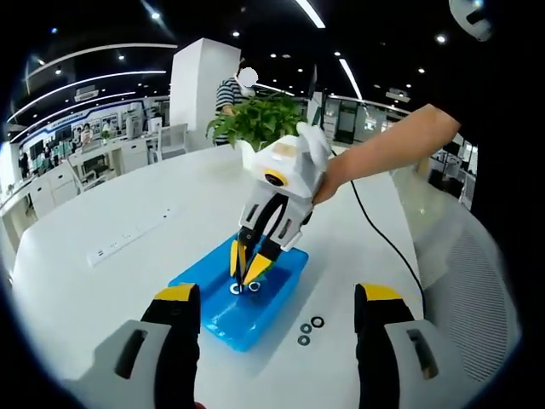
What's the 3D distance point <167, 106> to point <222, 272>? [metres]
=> 5.994 metres
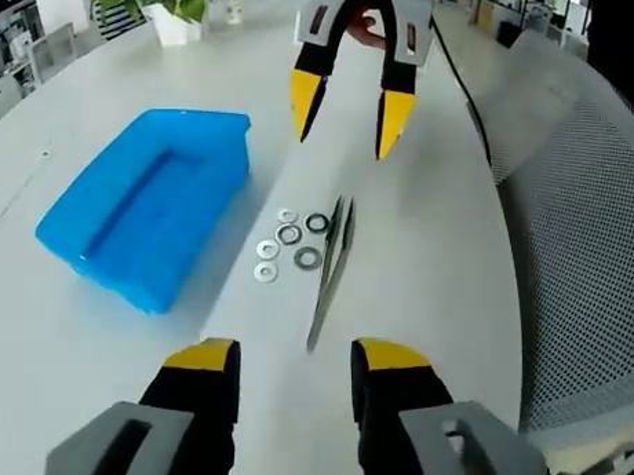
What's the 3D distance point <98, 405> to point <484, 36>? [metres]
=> 5.533 metres
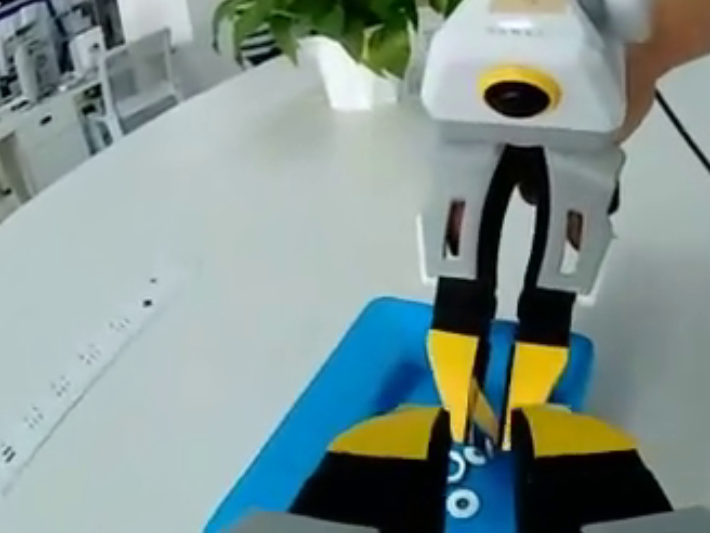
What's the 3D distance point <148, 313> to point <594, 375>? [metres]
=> 0.351 metres
